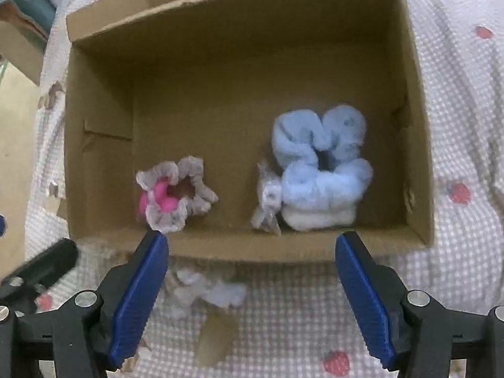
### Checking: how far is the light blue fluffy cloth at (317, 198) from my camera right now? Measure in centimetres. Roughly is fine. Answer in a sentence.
The light blue fluffy cloth at (317, 198) sits 24 cm from the camera.

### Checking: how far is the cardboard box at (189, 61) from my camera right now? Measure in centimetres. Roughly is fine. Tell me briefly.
The cardboard box at (189, 61) sits 33 cm from the camera.

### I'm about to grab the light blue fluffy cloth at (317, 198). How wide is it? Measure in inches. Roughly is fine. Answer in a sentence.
The light blue fluffy cloth at (317, 198) has a width of 3 in.

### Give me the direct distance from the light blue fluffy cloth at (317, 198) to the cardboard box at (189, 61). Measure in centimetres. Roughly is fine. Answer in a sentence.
Taking depth into account, the light blue fluffy cloth at (317, 198) and the cardboard box at (189, 61) are 20 cm apart.

